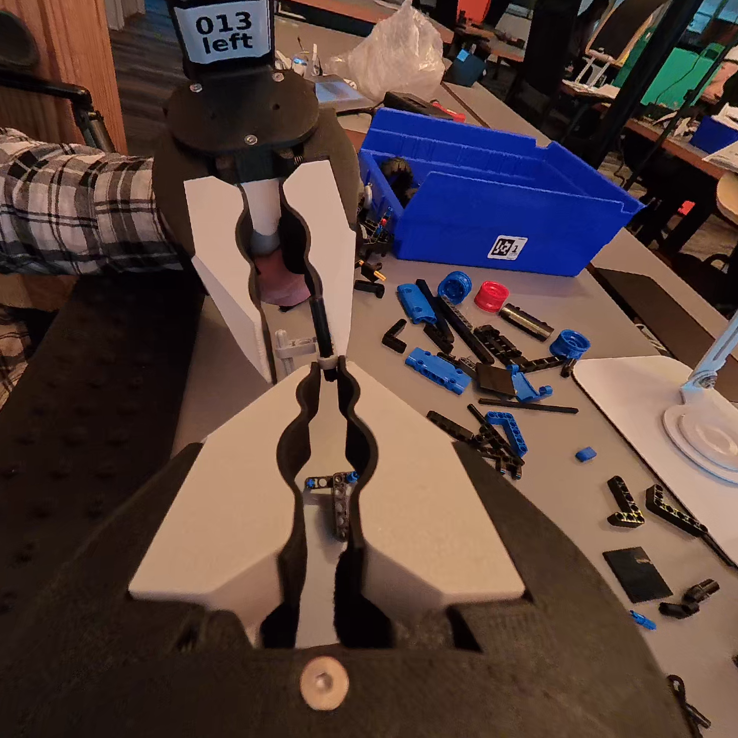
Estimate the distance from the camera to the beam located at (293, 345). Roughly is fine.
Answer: Depth: 17 centimetres.
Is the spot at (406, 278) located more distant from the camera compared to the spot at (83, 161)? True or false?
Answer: True.
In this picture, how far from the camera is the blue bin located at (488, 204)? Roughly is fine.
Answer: 47 centimetres, roughly.
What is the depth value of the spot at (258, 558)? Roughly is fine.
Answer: It's roughly 6 centimetres from the lens.
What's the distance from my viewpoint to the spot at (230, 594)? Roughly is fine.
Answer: It's about 6 centimetres away.
